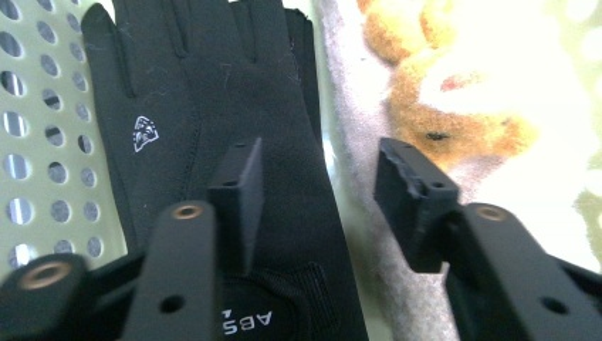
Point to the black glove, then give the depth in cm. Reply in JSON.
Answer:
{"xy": [213, 128], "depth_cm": 11.9}

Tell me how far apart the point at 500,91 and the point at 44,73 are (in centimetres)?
16.2

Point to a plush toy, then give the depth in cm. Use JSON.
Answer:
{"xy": [460, 100], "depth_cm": 8.5}

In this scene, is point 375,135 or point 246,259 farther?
point 375,135

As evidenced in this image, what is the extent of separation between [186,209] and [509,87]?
3.61 inches

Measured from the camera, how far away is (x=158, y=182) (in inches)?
4.64

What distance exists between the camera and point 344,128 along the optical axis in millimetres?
124

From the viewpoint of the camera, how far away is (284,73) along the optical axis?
126 millimetres

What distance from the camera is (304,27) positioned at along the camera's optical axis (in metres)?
0.144

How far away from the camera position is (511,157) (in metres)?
0.098

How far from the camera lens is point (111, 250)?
0.135m

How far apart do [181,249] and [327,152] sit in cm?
9.1

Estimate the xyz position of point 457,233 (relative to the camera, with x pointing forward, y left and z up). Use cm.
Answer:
(6.9, -3.5, -1.4)

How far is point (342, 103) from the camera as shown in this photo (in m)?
0.124

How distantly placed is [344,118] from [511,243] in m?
0.076

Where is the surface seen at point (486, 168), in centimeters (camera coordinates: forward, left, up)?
(10.0, -6.1, 0.1)

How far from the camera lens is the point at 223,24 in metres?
0.129

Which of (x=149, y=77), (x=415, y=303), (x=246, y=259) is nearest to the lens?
(x=246, y=259)

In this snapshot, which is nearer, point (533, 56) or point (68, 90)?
point (533, 56)
